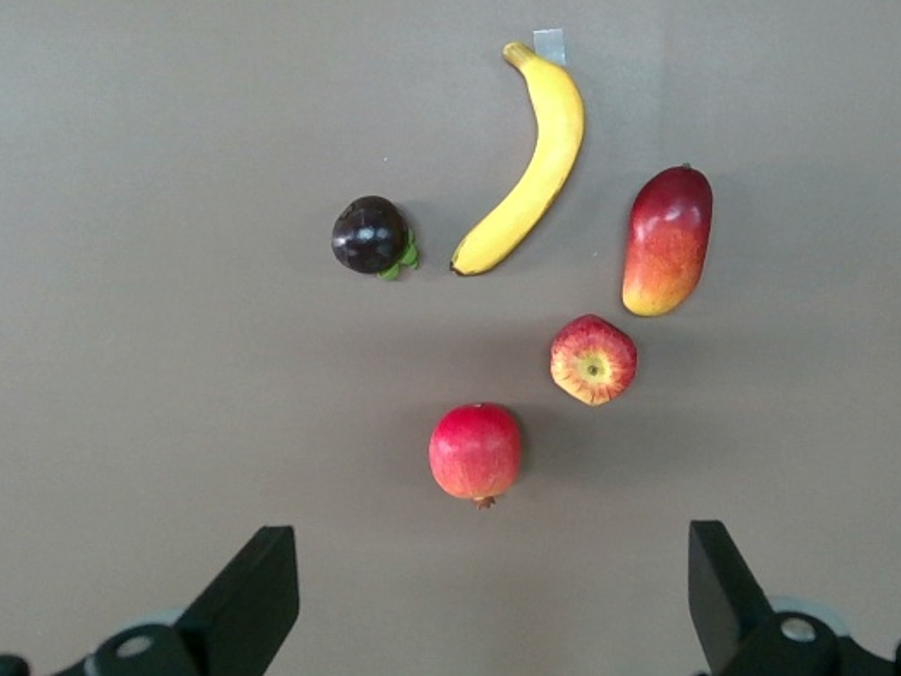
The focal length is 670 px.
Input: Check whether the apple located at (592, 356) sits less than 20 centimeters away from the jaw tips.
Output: nope
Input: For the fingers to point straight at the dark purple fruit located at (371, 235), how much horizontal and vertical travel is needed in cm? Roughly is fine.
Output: left 12, up 7
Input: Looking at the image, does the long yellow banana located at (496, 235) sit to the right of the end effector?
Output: nope
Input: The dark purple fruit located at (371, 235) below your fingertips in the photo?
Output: nope
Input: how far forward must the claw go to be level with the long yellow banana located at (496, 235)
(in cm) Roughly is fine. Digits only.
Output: 37
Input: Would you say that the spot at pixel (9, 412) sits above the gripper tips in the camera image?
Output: yep
